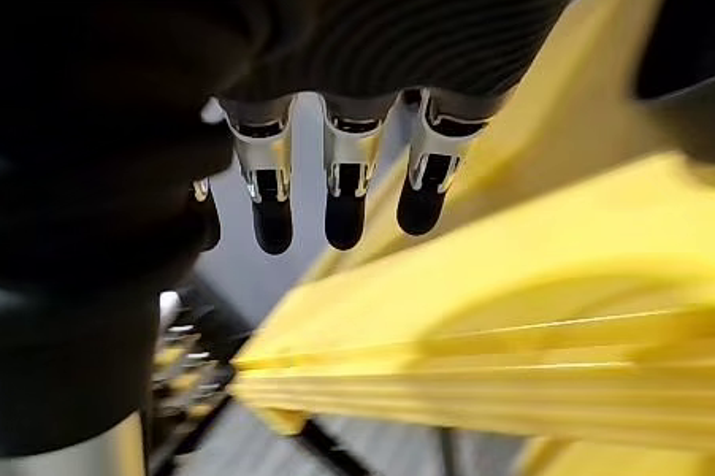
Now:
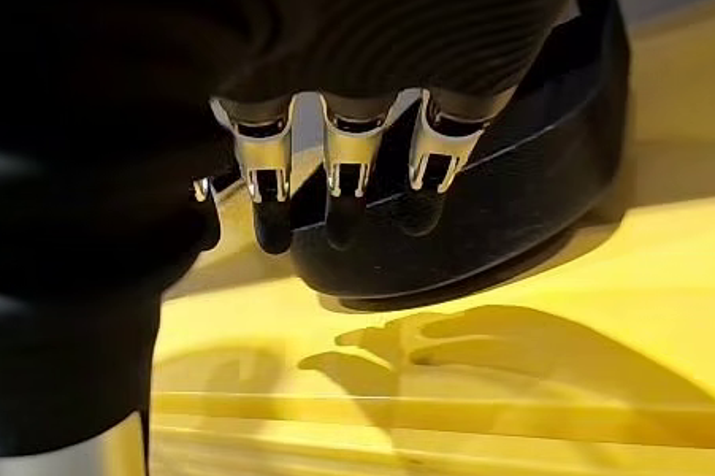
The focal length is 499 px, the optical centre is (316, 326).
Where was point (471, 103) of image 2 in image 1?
on the gripper
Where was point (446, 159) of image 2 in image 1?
on the gripper
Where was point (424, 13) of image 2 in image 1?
on the gripper
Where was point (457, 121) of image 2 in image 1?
on the gripper
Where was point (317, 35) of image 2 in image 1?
on the gripper
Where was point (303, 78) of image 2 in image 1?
on the gripper
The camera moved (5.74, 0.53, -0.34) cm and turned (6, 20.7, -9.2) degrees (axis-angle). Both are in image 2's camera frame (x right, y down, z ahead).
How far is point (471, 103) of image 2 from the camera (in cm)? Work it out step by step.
Same point in image 1: it moves with the camera, so can't triangulate
Depth ≈ 10.3 cm
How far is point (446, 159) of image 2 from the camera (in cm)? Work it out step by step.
Same point in image 1: it moves with the camera, so can't triangulate
Depth ≈ 13.4 cm
